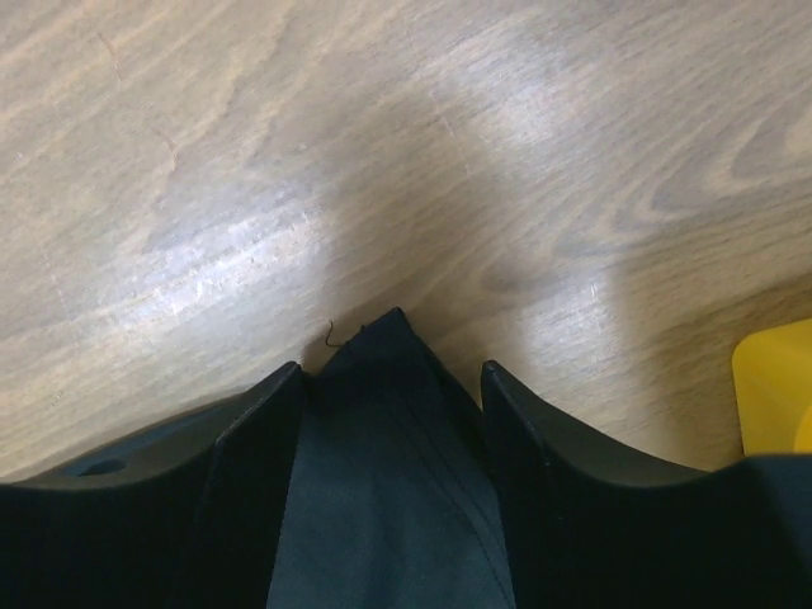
My fingers vs the yellow bin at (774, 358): how far apart, left to right? Answer in mm. Roughly is fine. Write numbers in words.
right by ninety-eight millimetres

